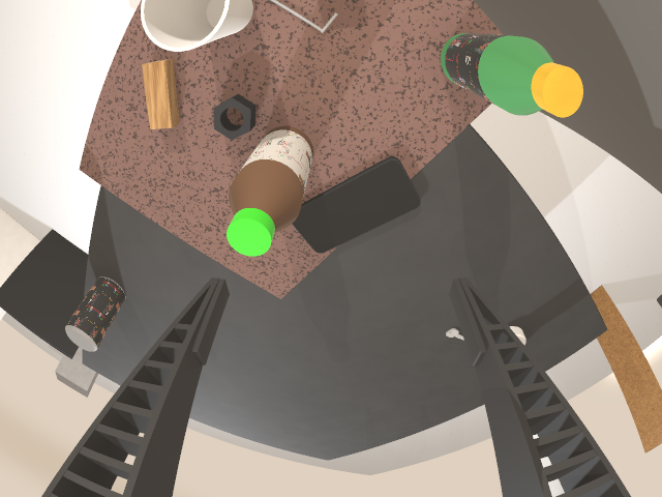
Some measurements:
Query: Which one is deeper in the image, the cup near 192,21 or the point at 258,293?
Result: The point at 258,293.
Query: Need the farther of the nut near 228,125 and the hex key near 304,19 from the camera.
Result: The nut.
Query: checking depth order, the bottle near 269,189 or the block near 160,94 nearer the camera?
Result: The bottle.
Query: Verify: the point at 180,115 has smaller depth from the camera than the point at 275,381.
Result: Yes.
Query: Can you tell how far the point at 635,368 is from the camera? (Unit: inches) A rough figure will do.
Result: 47 inches.
